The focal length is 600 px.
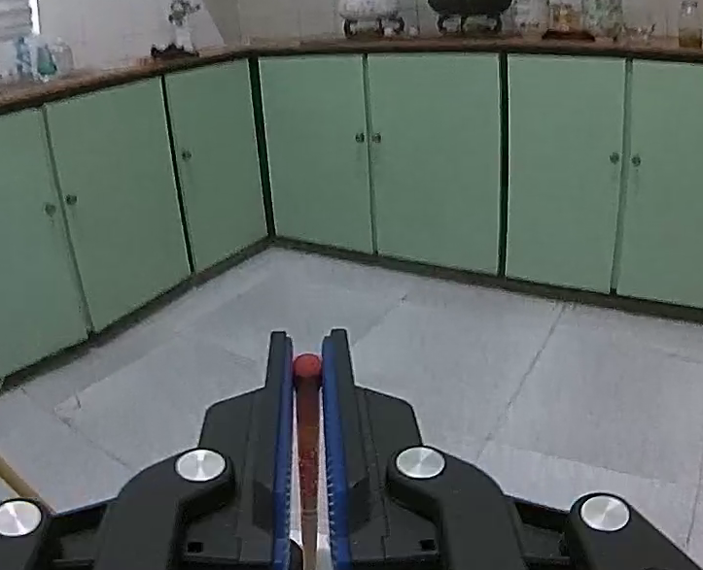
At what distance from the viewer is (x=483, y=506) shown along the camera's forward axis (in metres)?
0.07

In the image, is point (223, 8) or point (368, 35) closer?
point (368, 35)

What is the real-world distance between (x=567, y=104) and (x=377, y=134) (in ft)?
2.12

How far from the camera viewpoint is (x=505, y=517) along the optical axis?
0.07 m

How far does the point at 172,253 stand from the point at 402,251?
779 mm

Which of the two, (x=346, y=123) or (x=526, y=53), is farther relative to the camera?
(x=346, y=123)

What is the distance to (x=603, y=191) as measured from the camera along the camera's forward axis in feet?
5.20

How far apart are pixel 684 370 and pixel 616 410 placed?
269 mm

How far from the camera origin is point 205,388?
1520mm

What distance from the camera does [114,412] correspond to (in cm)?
142.2

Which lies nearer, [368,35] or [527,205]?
[527,205]

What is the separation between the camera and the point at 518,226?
1786 mm

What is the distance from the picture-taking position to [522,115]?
1.62m

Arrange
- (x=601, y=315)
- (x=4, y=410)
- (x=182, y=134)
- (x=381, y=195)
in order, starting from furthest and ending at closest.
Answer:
(x=381, y=195)
(x=182, y=134)
(x=601, y=315)
(x=4, y=410)

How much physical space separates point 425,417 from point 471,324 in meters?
0.45

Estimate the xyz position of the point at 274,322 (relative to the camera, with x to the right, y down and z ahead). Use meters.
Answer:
(-0.234, 0.118, 1.828)

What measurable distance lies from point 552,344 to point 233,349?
0.90 meters

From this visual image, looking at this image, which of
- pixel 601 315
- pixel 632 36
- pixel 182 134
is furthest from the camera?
pixel 182 134

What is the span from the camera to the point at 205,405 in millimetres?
1460

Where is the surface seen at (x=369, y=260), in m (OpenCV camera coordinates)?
(0.064, -0.089, 2.203)

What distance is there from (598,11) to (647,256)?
715 mm

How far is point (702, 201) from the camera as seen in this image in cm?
143.2

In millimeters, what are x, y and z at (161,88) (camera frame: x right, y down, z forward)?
(-593, -606, 1730)
